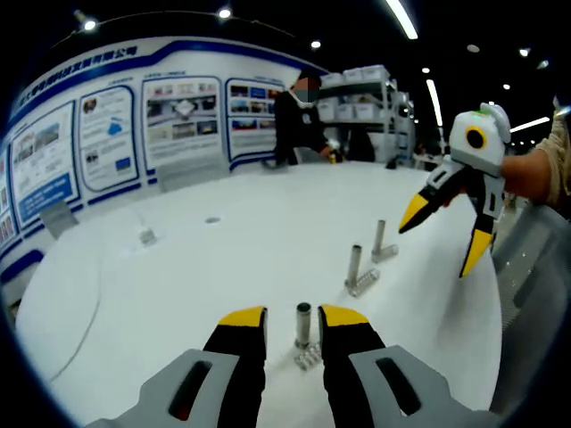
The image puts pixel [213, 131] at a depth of 188.3 cm.
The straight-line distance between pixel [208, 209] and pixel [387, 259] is 47.7 cm.
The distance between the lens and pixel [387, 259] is 26.2 cm.
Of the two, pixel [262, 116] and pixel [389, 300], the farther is pixel [262, 116].
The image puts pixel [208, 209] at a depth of 52.2 cm.
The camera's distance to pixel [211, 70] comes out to 156.7 cm.
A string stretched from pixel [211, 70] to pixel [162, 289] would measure 237.1 cm.
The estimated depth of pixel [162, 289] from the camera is 21.3 cm.
